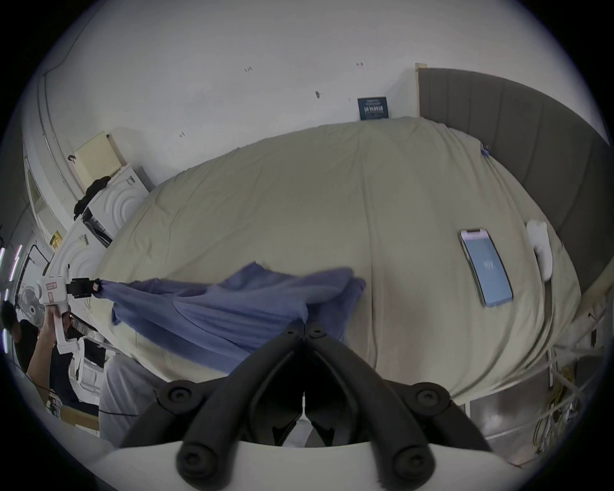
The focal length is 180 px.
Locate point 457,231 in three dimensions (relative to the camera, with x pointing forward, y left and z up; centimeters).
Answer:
(25.4, -27.0, 2.6)

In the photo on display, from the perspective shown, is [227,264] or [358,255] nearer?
[358,255]

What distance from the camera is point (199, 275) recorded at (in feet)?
1.099

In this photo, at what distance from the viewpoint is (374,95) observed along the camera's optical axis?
79.3 centimetres

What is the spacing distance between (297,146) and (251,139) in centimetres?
52.6

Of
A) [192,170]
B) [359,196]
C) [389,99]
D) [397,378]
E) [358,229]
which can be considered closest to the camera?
[397,378]

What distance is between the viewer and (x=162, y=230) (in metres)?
0.514

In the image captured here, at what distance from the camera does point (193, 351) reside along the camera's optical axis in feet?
0.720

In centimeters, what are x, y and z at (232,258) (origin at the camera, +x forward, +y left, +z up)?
(34.3, 14.8, -2.6)

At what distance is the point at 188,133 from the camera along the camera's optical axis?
904 mm

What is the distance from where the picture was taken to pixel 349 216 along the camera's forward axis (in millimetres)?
338

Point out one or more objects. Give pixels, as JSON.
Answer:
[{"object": "shirt", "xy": [233, 308]}, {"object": "phone", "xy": [485, 267]}, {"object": "grey headboard", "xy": [531, 140]}]

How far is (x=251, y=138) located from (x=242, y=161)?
1.353 feet

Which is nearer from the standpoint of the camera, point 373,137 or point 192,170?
point 373,137

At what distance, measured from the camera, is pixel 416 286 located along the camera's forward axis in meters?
0.224

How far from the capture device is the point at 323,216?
0.355 meters

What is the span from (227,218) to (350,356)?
44.7cm

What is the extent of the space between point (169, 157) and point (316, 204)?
1.355 meters
